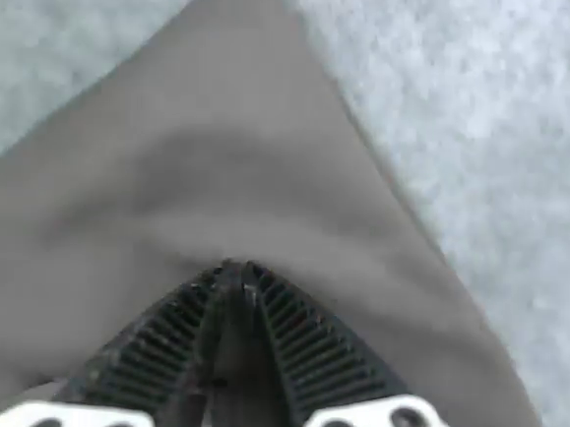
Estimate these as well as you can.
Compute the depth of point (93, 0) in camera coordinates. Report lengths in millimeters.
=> About 122 millimeters.
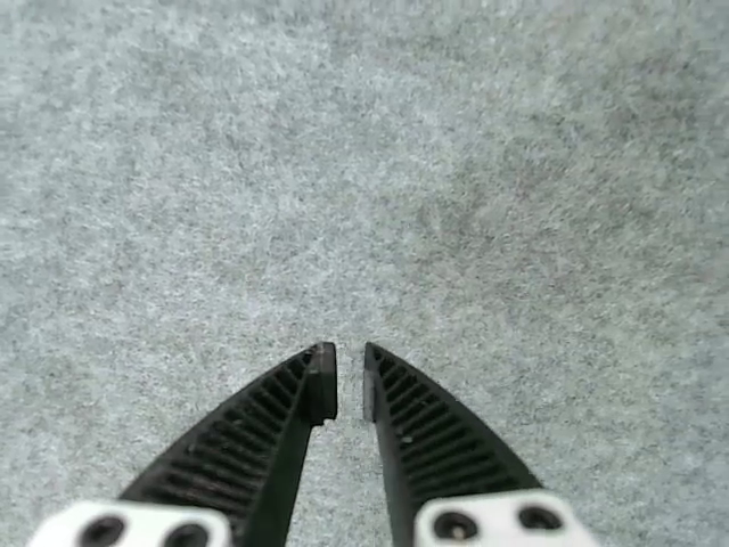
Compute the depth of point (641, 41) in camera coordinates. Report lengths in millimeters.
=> About 137 millimeters.
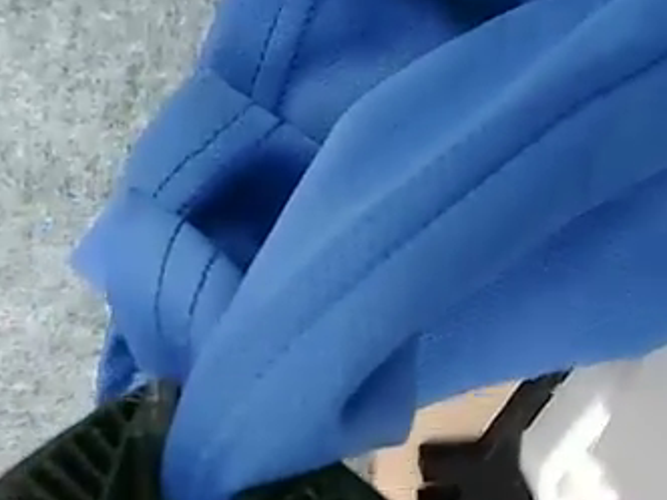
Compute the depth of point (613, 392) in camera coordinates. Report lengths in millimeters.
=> About 210 millimeters.
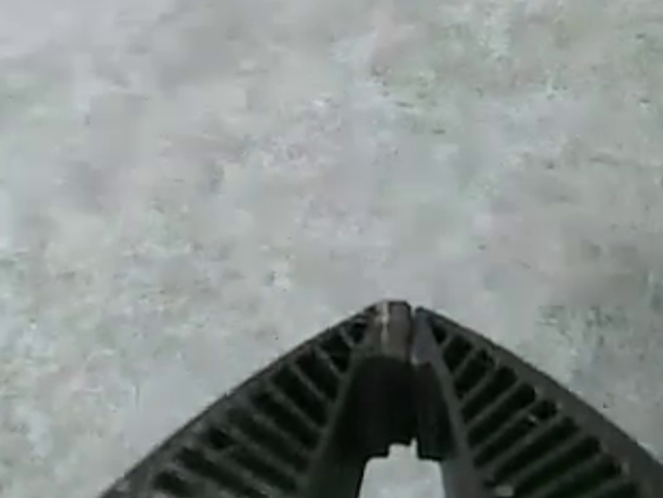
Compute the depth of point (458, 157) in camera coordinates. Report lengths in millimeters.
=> About 181 millimeters.
